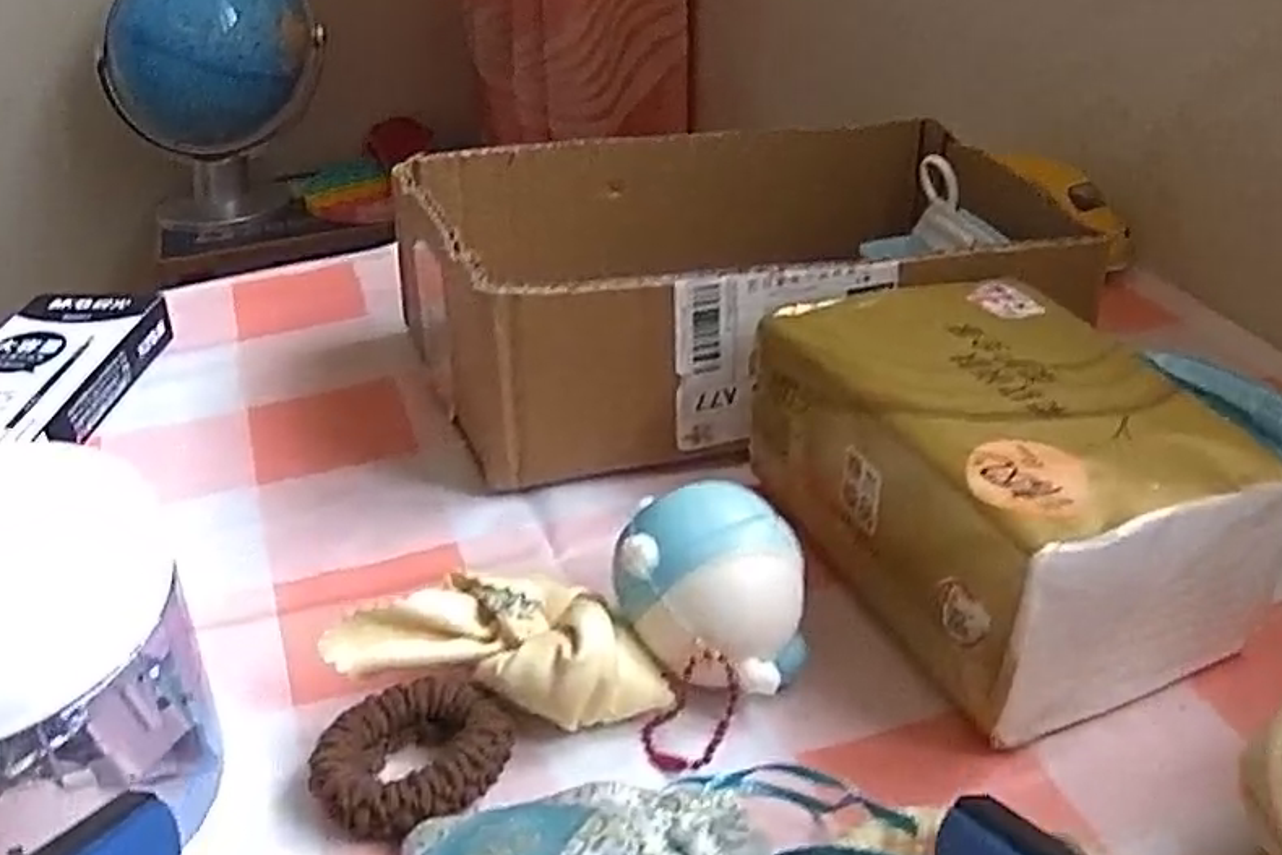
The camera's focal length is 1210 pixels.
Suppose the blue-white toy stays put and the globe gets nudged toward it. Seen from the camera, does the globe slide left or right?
right
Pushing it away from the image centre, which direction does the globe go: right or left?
left
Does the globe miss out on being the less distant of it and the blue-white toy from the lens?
yes
